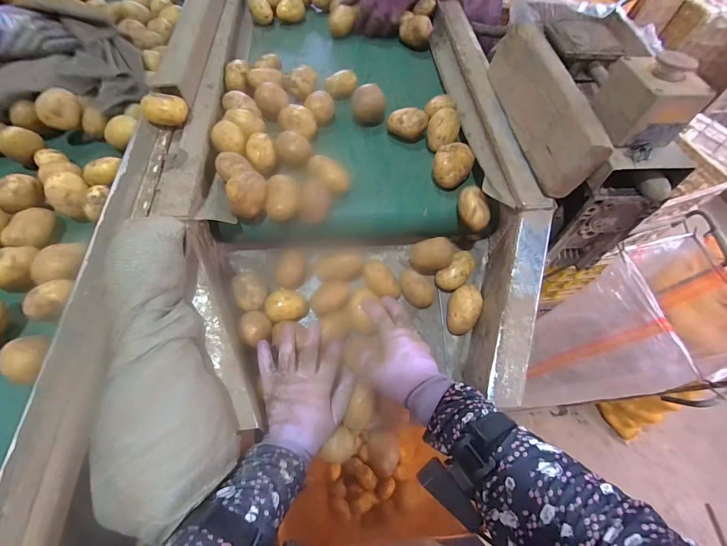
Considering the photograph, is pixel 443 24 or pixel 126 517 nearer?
pixel 126 517

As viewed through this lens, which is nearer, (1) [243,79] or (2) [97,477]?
(2) [97,477]

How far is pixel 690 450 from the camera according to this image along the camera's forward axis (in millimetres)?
1173

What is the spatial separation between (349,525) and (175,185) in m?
0.884

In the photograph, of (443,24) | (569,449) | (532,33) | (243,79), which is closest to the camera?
(532,33)

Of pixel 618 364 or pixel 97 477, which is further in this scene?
pixel 618 364

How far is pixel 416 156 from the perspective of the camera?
535 millimetres

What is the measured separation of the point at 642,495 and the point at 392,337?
1.328 metres

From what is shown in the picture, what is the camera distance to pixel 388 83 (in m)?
0.646

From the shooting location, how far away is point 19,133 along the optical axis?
0.450 m

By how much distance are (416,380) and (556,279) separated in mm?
1116

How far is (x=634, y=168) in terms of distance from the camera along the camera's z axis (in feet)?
1.249

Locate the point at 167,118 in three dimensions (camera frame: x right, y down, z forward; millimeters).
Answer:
(-270, -213, 468)

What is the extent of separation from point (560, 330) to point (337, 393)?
71.4 cm

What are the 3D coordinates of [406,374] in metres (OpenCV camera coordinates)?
(0.050, 0.116, 0.392)

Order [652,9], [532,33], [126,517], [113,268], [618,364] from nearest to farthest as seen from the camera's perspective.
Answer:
[126,517] → [113,268] → [532,33] → [618,364] → [652,9]

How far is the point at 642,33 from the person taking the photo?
2.466 feet

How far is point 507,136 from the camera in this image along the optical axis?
51.0 centimetres

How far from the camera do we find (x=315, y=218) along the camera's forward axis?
471mm

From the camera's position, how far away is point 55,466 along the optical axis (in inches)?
10.43

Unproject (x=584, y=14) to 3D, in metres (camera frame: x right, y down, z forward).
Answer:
(0.533, -0.622, 0.821)

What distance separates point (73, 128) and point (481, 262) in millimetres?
640

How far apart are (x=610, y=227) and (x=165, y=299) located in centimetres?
56.4
